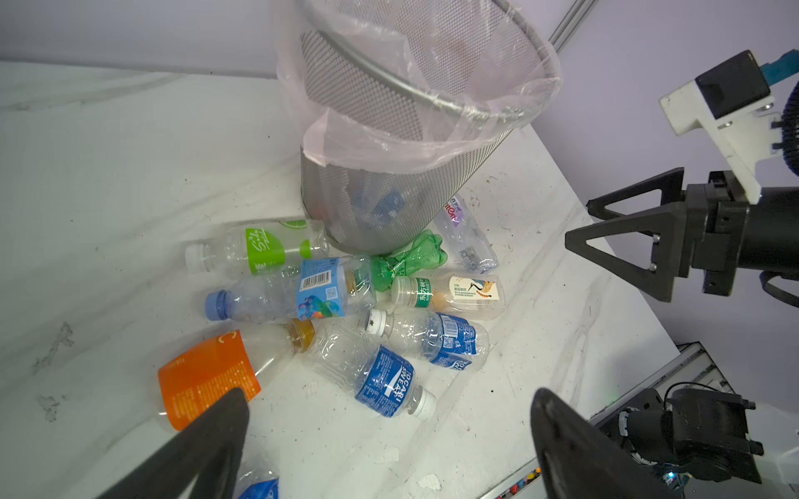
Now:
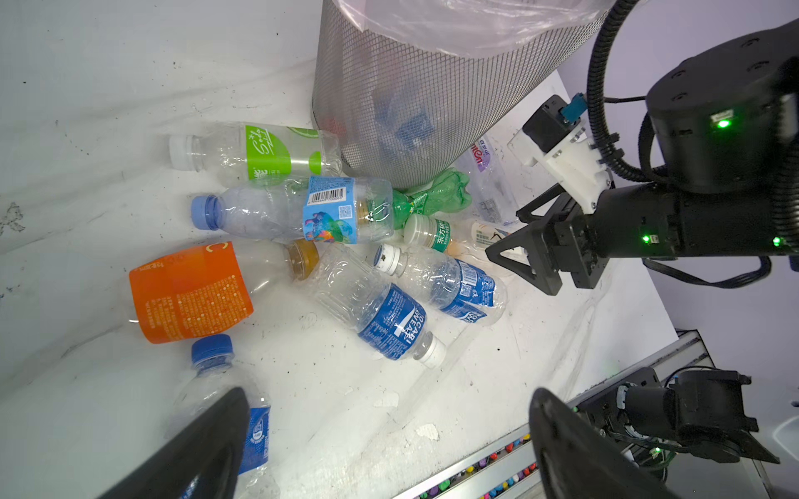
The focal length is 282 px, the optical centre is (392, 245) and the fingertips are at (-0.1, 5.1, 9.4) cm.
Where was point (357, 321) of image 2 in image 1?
[351, 386]
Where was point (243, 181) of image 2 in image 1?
[246, 275]
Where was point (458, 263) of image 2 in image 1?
[440, 317]
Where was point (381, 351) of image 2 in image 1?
[376, 410]
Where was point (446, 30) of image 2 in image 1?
[387, 160]
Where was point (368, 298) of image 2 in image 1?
[359, 364]
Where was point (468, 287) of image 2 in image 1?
[450, 339]
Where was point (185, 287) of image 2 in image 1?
[203, 378]
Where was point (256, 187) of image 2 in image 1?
[257, 278]
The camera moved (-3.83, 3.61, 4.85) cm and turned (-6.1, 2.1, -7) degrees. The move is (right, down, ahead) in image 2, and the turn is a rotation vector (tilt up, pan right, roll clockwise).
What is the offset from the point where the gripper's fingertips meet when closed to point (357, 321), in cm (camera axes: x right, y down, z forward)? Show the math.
Same point in image 1: (351, 386)
Lens distortion: small
Without the rotation = (351, 386) rotated by (6.1, -2.1, 7) degrees = (328, 345)
Shift in x = 328 − 357 = -29 px
Pixels from centre = 328 − 392 = -64 px
Depth = (focal length × move right − pixels from centre × move ahead) / shift = (282 × (-3.83) − (-64) × 4.85) / (-29) = (-1080.06 − (-310.4)) / (-29) = -769.66 / (-29) = 26.5 cm
Right of the camera ≈ -3.3 cm
Down from the camera ≈ 6.7 cm
Offset = (right, down, depth) − fingertips = (-3.3, 6.7, 26.5) − (-0.1, 5.1, 9.4) = (-3.2, 1.6, 17.1) cm
Would closing now pinch that exact spot? no
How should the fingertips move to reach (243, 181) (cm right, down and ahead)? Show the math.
Same point in image 1: (246, 275)
Lens distortion: small, but non-square pixels can throw off triangulation
Estimated depth ≈ 28.6 cm
Right of the camera ≈ -15.1 cm
Down from the camera ≈ -6.0 cm
Offset = (right, down, depth) − fingertips = (-15.1, -6.0, 28.6) − (-0.1, 5.1, 9.4) = (-15.0, -11.1, 19.2) cm
Would closing now pinch that exact spot? no
